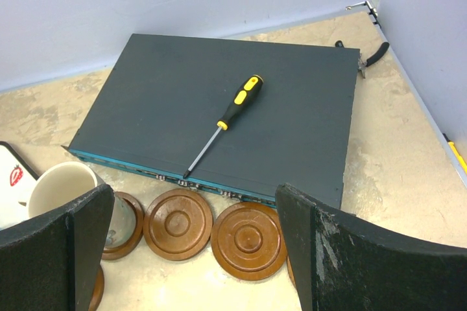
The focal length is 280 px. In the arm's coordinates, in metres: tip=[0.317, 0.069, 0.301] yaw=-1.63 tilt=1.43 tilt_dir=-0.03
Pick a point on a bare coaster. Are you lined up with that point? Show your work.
Bare coaster: pixel (178, 223)
Spot straight below the gripper: (244, 271)
Error right in the image: about -0.093 m
Error up in the image: about 0.073 m
Image right, in the arm's axes = (cos(yaw), sin(yaw)) = (cos(-1.63), sin(-1.63)) = (-0.059, -0.998)
Image up, in the arm's axes = (-sin(yaw), cos(yaw)) = (0.998, -0.059)
Move = error right * image right + error up * image up = -0.093 * (-0.059, -0.998) + 0.073 * (0.998, -0.059) = (0.078, 0.089) m
Goal = tip + move = (0.317, 0.069) + (0.078, 0.089) = (0.395, 0.158) m
Distance to move = sqrt(0.078^2 + 0.089^2) = 0.118 m
Lined up (within 0.02 m)? 0.118 >= 0.02, so no
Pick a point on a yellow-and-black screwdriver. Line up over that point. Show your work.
Yellow-and-black screwdriver: pixel (219, 126)
Spot straight below the gripper: (244, 271)
Error right in the image: about -0.015 m
Error up in the image: about 0.205 m
Image right, in the arm's axes = (cos(yaw), sin(yaw)) = (cos(-1.63), sin(-1.63)) = (-0.059, -0.998)
Image up, in the arm's axes = (-sin(yaw), cos(yaw)) = (0.998, -0.059)
Move = error right * image right + error up * image up = -0.015 * (-0.059, -0.998) + 0.205 * (0.998, -0.059) = (0.205, 0.003) m
Goal = tip + move = (0.317, 0.069) + (0.205, 0.003) = (0.522, 0.072) m
Distance to move = sqrt(0.205^2 + 0.003^2) = 0.205 m
Already lined up (within 0.02 m)? 0.205 >= 0.02, so no
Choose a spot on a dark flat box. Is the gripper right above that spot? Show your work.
Dark flat box: pixel (163, 103)
Spot straight below the gripper: (244, 271)
Error right in the image: about -0.112 m
Error up in the image: about 0.274 m
Image right, in the arm's axes = (cos(yaw), sin(yaw)) = (cos(-1.63), sin(-1.63)) = (-0.059, -0.998)
Image up, in the arm's axes = (-sin(yaw), cos(yaw)) = (0.998, -0.059)
Move = error right * image right + error up * image up = -0.112 * (-0.059, -0.998) + 0.274 * (0.998, -0.059) = (0.280, 0.096) m
Goal = tip + move = (0.317, 0.069) + (0.280, 0.096) = (0.597, 0.165) m
Distance to move = sqrt(0.280^2 + 0.096^2) = 0.296 m
Lined up (within 0.02 m)? 0.296 >= 0.02, so no
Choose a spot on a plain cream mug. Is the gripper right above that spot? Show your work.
Plain cream mug: pixel (63, 188)
Spot straight below the gripper: (244, 271)
Error right in the image: about -0.214 m
Error up in the image: about 0.092 m
Image right, in the arm's axes = (cos(yaw), sin(yaw)) = (cos(-1.63), sin(-1.63)) = (-0.059, -0.998)
Image up, in the arm's axes = (-sin(yaw), cos(yaw)) = (0.998, -0.059)
Move = error right * image right + error up * image up = -0.214 * (-0.059, -0.998) + 0.092 * (0.998, -0.059) = (0.104, 0.208) m
Goal = tip + move = (0.317, 0.069) + (0.104, 0.208) = (0.421, 0.277) m
Distance to move = sqrt(0.104^2 + 0.208^2) = 0.233 m
Lined up (within 0.02 m)? 0.233 >= 0.02, so no
